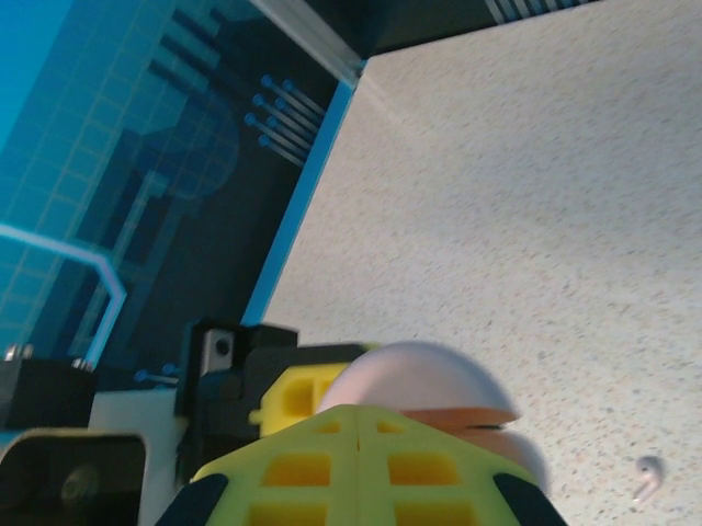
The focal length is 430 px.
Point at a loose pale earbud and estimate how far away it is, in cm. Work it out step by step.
Location: (649, 479)
Endpoints: (647, 499), (651, 455)
Span in pixels = √((651 − 647)² + (499 − 455)²) = 44 px
Real span ≈ 3.3 cm
Depth = focal length × real span / span in pixels = 430 × 3.3 / 44 = 32.2 cm
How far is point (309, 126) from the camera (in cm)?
82.3
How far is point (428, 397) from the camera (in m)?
0.086
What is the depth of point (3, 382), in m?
0.158
